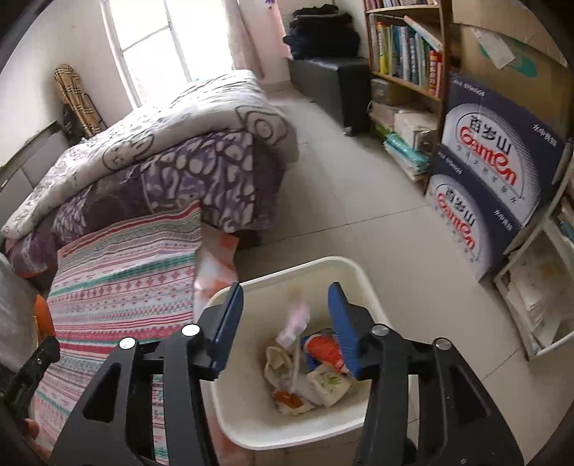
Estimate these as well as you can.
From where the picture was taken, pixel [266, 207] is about 20.3 in away.
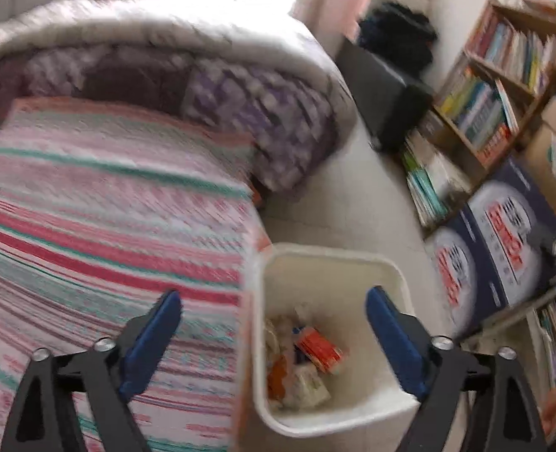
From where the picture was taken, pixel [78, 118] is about 13.5 in away.
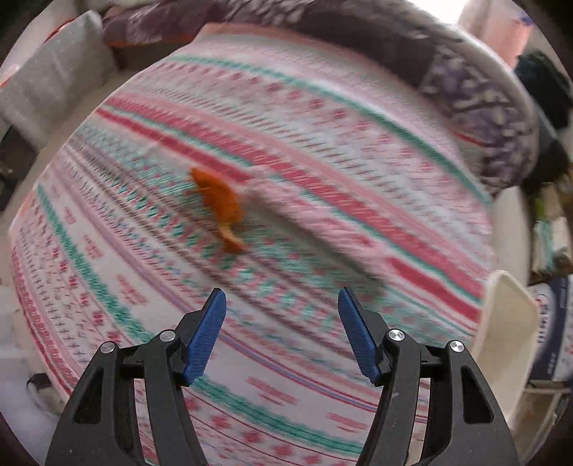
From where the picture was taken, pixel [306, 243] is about 6.7 in away.
